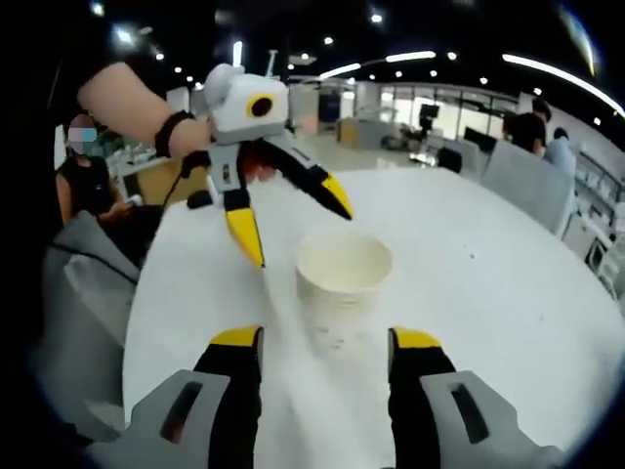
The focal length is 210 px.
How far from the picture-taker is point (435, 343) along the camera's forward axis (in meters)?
0.078

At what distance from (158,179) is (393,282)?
6.624 feet

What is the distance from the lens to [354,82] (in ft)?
14.261

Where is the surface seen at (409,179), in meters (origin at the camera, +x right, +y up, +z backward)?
(0.314, 0.214, -0.688)

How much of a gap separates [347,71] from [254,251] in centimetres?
609.4

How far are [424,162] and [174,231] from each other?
4847 mm

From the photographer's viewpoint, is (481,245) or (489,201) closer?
(481,245)

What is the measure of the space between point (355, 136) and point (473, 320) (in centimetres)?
509.7

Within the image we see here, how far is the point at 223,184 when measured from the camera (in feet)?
0.551

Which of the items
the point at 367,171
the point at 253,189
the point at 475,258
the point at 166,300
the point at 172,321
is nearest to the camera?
the point at 172,321

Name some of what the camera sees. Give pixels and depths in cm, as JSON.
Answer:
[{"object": "desk", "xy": [293, 220], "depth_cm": 41.6}]

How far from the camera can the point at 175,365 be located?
153mm

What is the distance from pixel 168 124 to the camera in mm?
177

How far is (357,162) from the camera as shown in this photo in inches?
153.87

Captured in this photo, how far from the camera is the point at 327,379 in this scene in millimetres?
167

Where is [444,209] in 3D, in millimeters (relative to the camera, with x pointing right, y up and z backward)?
(329, 78, -490)

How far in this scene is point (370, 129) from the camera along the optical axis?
14.507 feet

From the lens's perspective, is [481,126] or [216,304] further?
[481,126]
